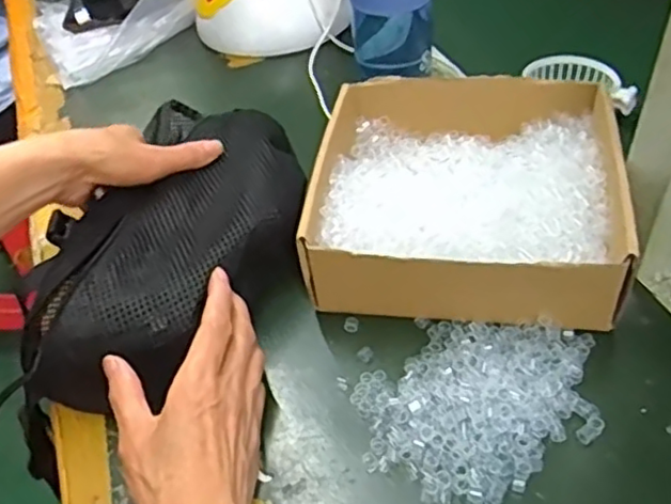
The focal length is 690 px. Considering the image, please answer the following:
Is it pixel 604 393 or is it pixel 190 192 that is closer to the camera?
pixel 604 393

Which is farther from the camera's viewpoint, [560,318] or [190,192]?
[190,192]

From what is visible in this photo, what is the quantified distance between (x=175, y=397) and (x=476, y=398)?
0.175 metres

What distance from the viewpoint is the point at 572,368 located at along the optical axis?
1.424ft

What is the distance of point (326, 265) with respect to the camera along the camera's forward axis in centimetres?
45.6

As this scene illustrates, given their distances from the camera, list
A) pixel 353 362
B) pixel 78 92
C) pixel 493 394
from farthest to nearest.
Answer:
pixel 78 92
pixel 353 362
pixel 493 394

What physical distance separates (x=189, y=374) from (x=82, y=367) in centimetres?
10.5

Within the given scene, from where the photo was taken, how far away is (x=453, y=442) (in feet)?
1.315

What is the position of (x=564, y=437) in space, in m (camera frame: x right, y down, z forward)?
(0.134, 0.109, 0.406)

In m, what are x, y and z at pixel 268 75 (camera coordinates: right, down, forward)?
(-0.077, -0.205, 0.802)

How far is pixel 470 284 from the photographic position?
43.9 cm

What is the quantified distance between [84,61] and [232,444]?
54.9cm

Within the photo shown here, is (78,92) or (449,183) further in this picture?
(78,92)

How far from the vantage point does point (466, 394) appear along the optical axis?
0.417 m

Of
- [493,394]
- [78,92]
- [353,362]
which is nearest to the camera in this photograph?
[493,394]

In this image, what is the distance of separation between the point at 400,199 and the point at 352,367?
0.118 meters

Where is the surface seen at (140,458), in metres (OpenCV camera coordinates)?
(-0.103, 0.110, 0.367)

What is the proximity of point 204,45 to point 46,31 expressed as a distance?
0.202 meters

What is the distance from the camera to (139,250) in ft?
1.513

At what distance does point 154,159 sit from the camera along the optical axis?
491mm

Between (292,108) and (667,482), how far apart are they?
0.564 metres

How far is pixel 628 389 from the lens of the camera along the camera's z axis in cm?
42.9

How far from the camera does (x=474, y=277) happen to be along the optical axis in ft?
1.425
